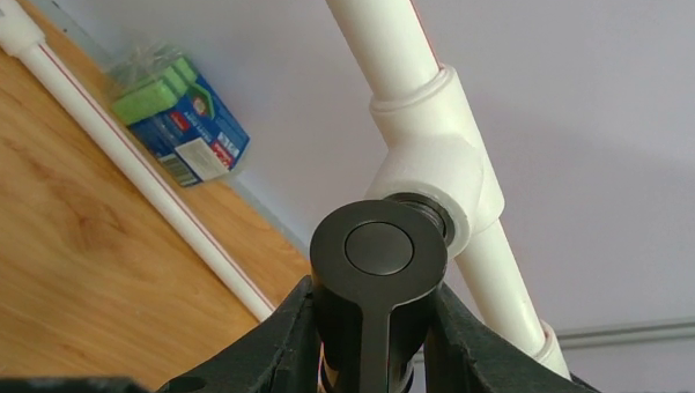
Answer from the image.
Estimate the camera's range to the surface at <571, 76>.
roughly 506 millimetres
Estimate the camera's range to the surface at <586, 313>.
roughly 823 millimetres
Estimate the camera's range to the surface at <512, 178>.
roughly 620 millimetres
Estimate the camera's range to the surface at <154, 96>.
roughly 508 millimetres
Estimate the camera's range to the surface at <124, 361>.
roughly 475 millimetres
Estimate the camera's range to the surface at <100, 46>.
roughly 529 millimetres
